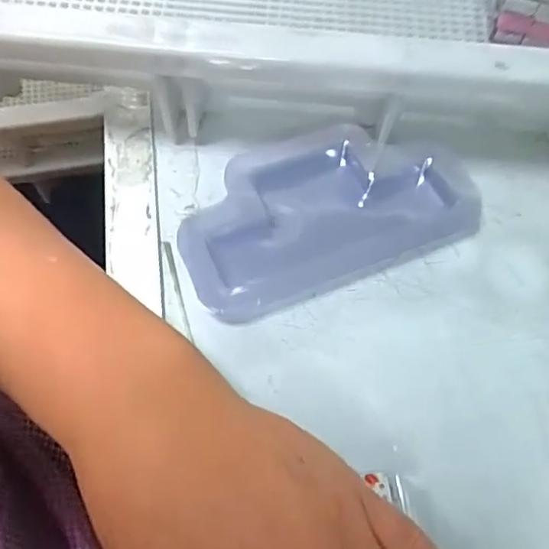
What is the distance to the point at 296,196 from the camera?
0.29 m

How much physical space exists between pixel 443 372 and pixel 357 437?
4.6cm

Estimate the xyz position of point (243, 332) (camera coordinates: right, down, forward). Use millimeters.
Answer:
(-14, 25, 257)

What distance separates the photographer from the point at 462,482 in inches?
9.14

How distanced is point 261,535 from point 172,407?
48 millimetres

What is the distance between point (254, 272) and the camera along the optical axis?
26.7cm

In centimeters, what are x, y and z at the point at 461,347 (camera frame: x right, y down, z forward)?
(8.0, 3.1, 25.1)

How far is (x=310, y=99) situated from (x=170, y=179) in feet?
0.27

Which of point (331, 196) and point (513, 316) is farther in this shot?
point (331, 196)

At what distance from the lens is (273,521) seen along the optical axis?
178 millimetres

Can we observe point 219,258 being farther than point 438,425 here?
Yes

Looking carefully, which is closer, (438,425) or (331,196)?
(438,425)

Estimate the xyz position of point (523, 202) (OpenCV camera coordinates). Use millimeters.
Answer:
(125, -36, 293)

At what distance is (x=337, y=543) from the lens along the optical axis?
180 millimetres

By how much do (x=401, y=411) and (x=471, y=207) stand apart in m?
0.11

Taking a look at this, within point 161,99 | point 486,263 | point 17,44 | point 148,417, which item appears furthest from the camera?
point 161,99

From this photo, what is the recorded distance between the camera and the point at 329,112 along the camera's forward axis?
0.30m

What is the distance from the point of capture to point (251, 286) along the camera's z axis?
0.866 feet

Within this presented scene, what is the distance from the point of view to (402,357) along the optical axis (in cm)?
25.2

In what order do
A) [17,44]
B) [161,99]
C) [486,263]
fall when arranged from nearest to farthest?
[17,44]
[486,263]
[161,99]

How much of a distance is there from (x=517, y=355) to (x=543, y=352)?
0.01 metres

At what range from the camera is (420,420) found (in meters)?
0.24

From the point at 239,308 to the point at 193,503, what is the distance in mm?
100
